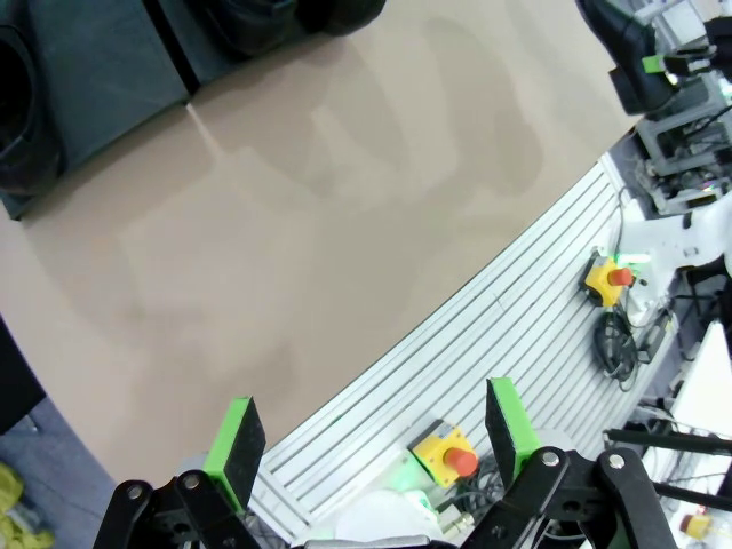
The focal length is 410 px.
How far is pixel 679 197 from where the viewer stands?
2.153 meters

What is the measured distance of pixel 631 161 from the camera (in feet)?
6.885

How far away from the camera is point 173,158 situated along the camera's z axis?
396mm

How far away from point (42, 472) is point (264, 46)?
1449mm

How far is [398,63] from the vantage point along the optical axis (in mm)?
509

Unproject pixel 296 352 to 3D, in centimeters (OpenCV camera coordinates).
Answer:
(-8.0, 7.6, 43.6)

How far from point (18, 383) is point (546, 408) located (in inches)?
44.77

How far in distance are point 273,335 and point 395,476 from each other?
34.0cm

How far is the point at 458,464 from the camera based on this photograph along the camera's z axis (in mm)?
553

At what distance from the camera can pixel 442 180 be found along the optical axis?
52.2 centimetres

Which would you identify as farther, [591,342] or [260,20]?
[591,342]

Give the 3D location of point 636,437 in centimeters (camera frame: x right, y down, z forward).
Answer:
(46.9, 27.5, 59.4)

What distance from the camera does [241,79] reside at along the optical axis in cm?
42.8

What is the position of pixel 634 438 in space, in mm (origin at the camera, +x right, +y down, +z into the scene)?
(466, 278, 597)

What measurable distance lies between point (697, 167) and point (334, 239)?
2808 millimetres

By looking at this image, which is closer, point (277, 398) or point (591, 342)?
point (277, 398)

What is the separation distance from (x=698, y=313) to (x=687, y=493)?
263.8cm

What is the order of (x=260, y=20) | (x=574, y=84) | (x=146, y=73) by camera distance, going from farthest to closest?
(x=574, y=84), (x=146, y=73), (x=260, y=20)

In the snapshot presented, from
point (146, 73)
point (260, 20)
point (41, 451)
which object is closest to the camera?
point (260, 20)

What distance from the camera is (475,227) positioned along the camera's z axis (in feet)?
1.761

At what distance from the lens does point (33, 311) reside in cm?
32.7

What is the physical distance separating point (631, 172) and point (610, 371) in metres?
1.878

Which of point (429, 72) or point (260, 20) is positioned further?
point (429, 72)
